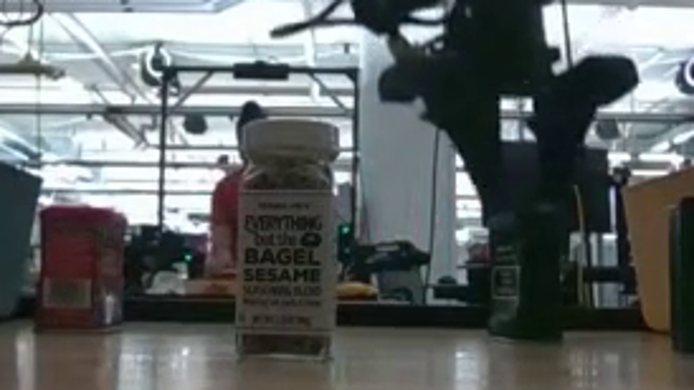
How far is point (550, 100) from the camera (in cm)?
57.8
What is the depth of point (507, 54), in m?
0.535
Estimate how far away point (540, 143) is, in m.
0.583
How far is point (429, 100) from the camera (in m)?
0.546
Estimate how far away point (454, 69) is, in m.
0.512
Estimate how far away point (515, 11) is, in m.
0.546
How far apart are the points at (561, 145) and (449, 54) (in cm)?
11.0
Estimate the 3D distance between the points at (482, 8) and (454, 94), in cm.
7.2
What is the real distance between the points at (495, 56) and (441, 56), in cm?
5.2
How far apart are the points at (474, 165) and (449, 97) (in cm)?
5.0
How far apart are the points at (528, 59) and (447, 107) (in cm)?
6.7
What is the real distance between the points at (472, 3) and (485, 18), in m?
0.015
